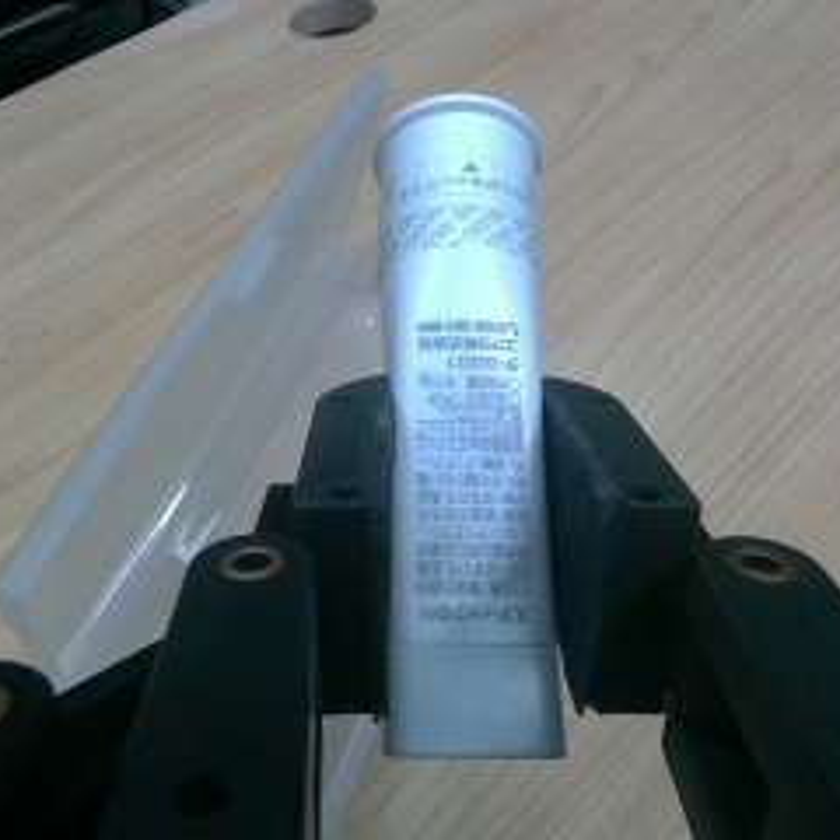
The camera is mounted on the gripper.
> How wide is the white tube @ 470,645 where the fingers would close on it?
0.019 m
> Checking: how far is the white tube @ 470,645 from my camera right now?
0.088 m
